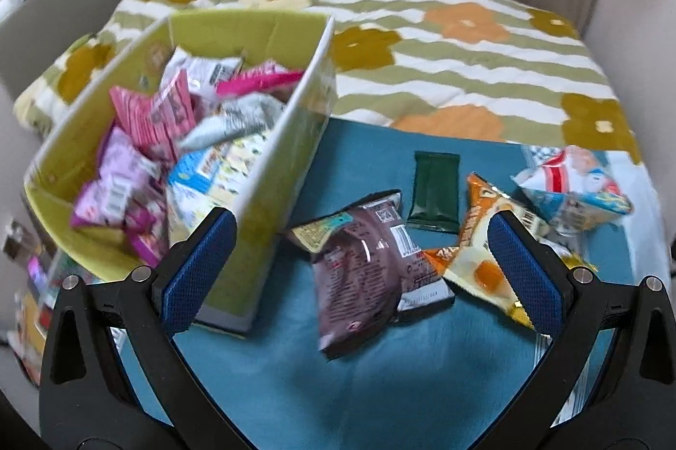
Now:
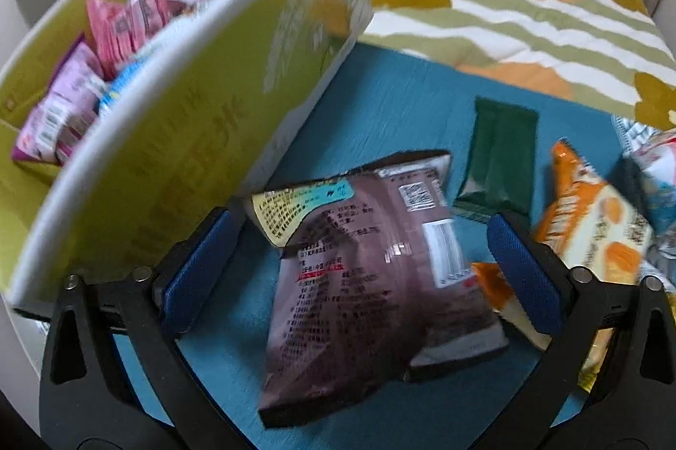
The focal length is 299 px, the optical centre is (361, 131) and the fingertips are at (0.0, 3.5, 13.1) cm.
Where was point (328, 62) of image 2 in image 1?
[316, 140]
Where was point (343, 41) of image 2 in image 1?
[323, 123]
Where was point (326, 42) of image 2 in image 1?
[315, 129]
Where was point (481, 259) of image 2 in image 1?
[429, 250]
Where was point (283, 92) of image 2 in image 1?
[296, 168]
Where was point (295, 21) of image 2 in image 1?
[303, 125]
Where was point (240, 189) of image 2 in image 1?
[279, 228]
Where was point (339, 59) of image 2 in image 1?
[321, 135]
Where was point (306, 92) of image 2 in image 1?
[306, 163]
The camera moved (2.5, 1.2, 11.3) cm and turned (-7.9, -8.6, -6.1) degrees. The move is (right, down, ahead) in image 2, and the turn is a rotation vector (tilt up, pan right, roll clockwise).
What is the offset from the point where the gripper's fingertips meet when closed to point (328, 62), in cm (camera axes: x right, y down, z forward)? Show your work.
Match in image 1: (316, 140)
Lens distortion: small
Without the rotation = (316, 140) rotated by (7.9, 8.6, 6.1) degrees = (363, 96)
Parallax in x = 363 − 328 = 35 px
Pixels from centre = 363 − 361 = 2 px
Depth = (focal length × move right − pixels from centre × move ahead) / parallax = (299 × 2.5 − 2 × 11.3) / 35 = (747.5 − 22.6) / 35 = 724.9 / 35 = 20.7 cm
Right of the camera = (x − centre x) × depth / focal length = (328 − 361) × 20.7 / 299 = -2.3 cm
Down from the camera = (y − centre y) × depth / focal length = (62 − 131) × 20.7 / 299 = -4.8 cm
From the fingertips = (right, down, depth) − fingertips = (-2.3, -4.8, 20.7) − (0.0, 3.5, 13.1) = (-2.3, -8.3, 7.6) cm
Between the fingers? no
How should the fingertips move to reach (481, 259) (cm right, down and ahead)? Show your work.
Match in image 1: (429, 250)
Lens distortion: large, but it mostly cancels out here
Without the rotation = (429, 250) rotated by (7.9, 8.6, 6.1) degrees = (463, 217)
Parallax in y = 217 − 259 = -42 px
Pixels from centre = 217 − 131 = 86 px
Depth = (focal length × move down − pixels from centre × move ahead) / parallax = (299 × 1.2 − 86 × 11.3) / (-42) = (358.8 − 971.8) / (-42) = -613 / (-42) = 14.6 cm
Right of the camera ≈ 6.7 cm
Down from the camera ≈ 7.2 cm
From the fingertips = (right, down, depth) − fingertips = (6.7, 7.2, 14.6) − (0.0, 3.5, 13.1) = (6.7, 3.7, 1.5) cm
Between the fingers? no
